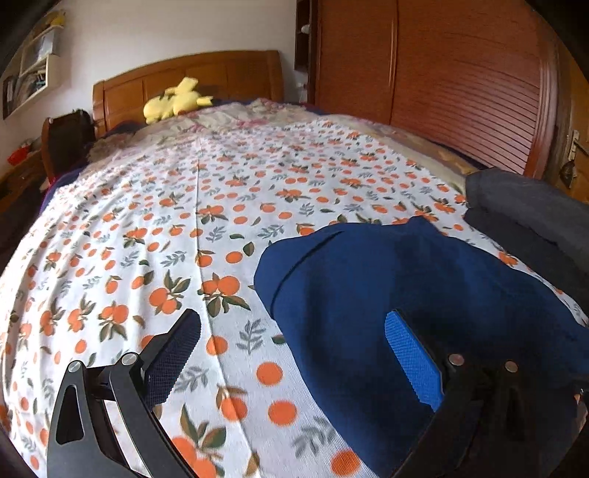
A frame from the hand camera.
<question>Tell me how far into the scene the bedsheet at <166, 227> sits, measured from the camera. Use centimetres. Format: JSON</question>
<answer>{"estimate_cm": 31.9}</answer>
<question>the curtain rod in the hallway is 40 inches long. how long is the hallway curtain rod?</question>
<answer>40 inches</answer>
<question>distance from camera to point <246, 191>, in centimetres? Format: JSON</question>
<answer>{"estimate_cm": 40.2}</answer>
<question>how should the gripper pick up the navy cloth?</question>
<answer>pinch a fold gently and lift slowly</answer>
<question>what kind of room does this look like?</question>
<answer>it looks like a bedroom, with a big bed taking up most of the view.</answer>
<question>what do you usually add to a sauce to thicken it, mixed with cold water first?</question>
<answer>cornstarch</answer>
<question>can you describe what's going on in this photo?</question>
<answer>a gripper is reaching over a bed covered in a white sheet with a fruit and leaf print, and a piece of navy fabric is lying near its jaws. there's a yellow plush-looking thing up by the wooden headboard. wooden cabinet doors stand on the right and a small shelf hangs on the wall at the left.</answer>
